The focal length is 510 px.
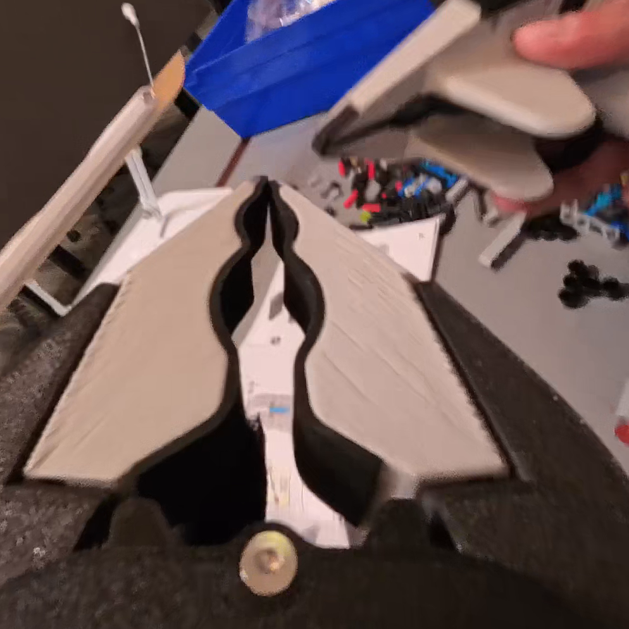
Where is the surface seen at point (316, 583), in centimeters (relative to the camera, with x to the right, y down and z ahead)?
(0.0, 2.6, 5.6)

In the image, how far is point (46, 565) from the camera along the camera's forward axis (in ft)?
0.187

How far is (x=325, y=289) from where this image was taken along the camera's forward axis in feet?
0.312

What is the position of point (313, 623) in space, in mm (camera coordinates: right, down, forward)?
(0, 28, 53)

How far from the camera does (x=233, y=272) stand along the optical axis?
98mm

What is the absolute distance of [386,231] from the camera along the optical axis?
0.344 metres

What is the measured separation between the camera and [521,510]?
0.067 meters

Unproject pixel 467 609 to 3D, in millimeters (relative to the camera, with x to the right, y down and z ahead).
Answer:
(14, 27, 55)

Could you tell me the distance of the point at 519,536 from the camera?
65mm

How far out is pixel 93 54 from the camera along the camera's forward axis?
37.8cm

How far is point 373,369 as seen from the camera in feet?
0.266

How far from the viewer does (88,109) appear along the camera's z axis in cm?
37.4
